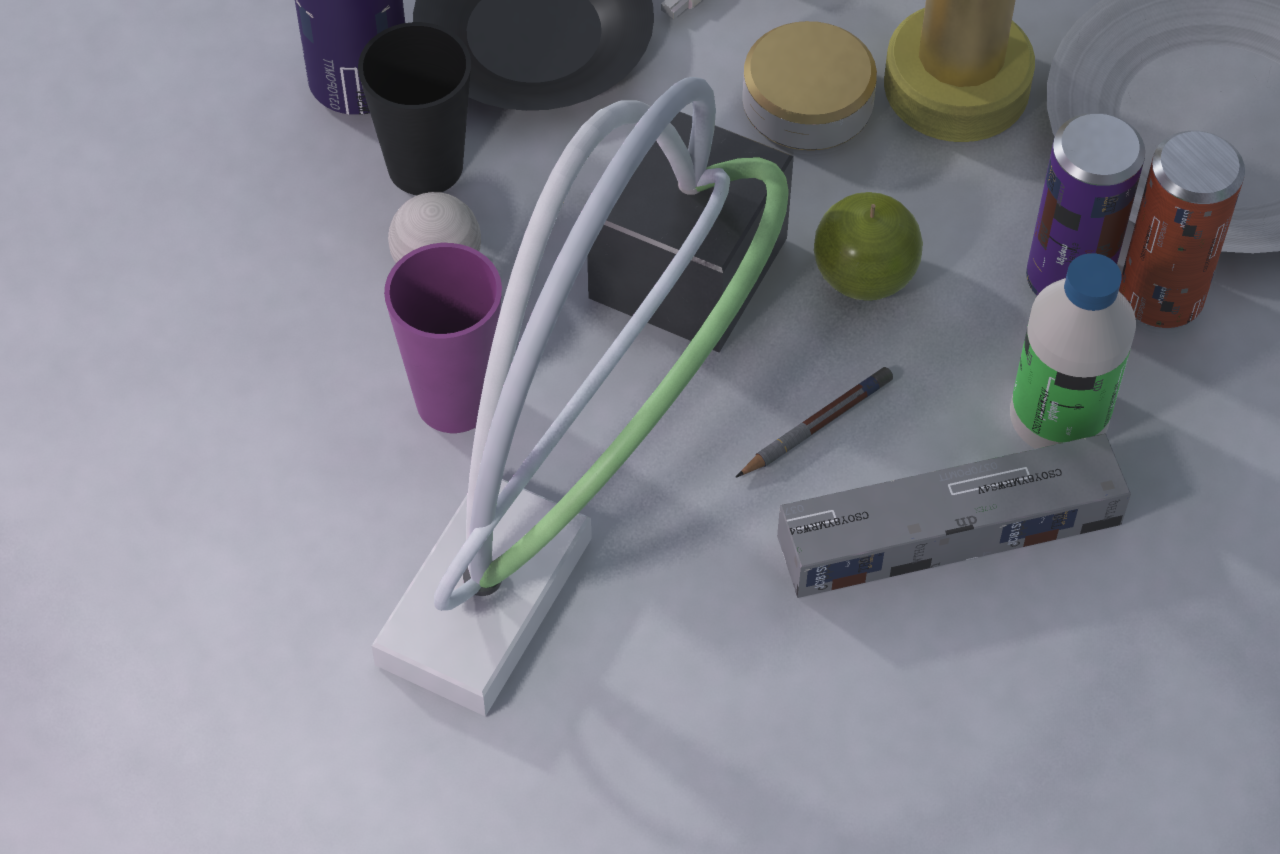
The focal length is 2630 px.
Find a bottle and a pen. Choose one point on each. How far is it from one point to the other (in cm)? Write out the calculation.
Bottle: at (1073, 355), depth ≈ 147.9 cm
Pen: at (818, 420), depth ≈ 156.5 cm
Offset in the image plane ≈ 14.2 cm
Depth offset = 156.5 - 147.9 = 8.6 cm
Distance = √(offset in the image plane² + depth offset²) = √(14.2² + 8.6²) = 16.6 cm
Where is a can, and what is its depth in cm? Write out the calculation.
Location: (809, 85)
Opposite edges: (743, 81), (874, 90)
Span in pixels = √((874 - 743)² + (90 - 81)²) = 131 px
Actual span ≈ 8.4 cm
Distance = focal length · actual span / span in pixels = 2630 · 8.4 / 131 = 168.6 cm
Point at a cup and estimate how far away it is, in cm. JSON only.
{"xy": [445, 305], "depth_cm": 154.4}
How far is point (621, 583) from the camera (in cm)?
151.6
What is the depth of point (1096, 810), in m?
1.441
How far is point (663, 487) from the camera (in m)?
1.551
